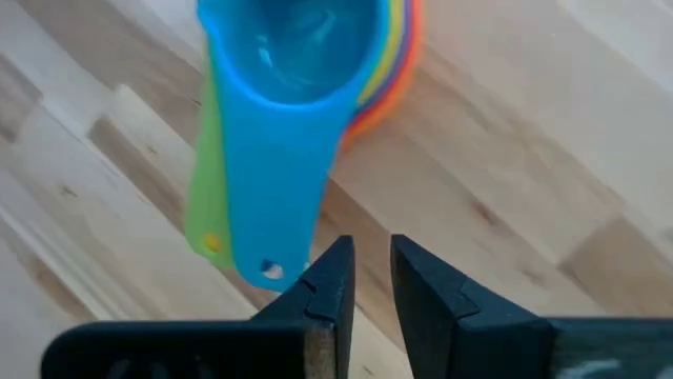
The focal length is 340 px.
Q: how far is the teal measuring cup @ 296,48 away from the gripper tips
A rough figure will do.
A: 3 inches, roughly.
